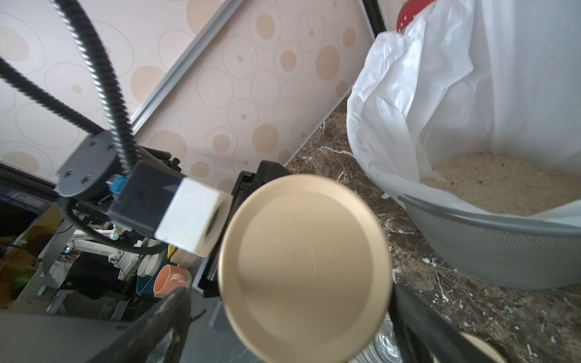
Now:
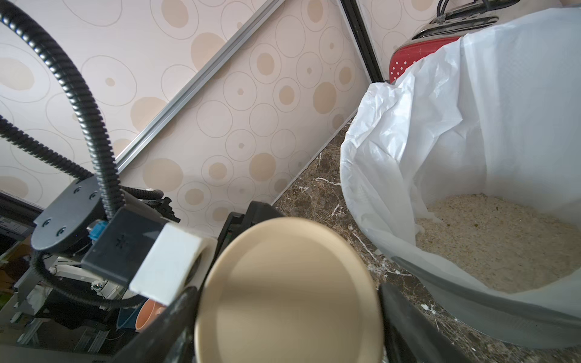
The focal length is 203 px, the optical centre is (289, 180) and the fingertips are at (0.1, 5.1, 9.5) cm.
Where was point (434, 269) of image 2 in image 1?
[438, 201]
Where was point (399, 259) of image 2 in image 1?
[406, 196]
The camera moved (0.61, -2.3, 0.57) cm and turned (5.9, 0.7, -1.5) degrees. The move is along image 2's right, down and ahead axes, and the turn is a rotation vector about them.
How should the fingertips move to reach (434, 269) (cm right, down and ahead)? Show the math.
In image 1: (438, 201)
Lens distortion: small, but non-square pixels can throw off triangulation
Estimated depth ≈ 12.8 cm
Right of the camera ≈ 9.2 cm
Down from the camera ≈ 5.2 cm
From the fingertips = (right, down, depth) - fingertips = (9.2, 5.2, 12.8) - (0.1, 5.1, 9.5) = (9.1, 0.1, 3.3) cm
Is that point where the fingertips would close? no
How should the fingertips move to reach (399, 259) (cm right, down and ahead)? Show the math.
In image 1: (406, 196)
Lens distortion: small, but non-square pixels can throw off triangulation
Estimated depth ≈ 14.6 cm
Right of the camera ≈ 7.9 cm
Down from the camera ≈ 5.3 cm
From the fingertips = (right, down, depth) - fingertips = (7.9, 5.3, 14.6) - (0.1, 5.1, 9.5) = (7.8, 0.2, 5.1) cm
Is that point where the fingertips would close? no
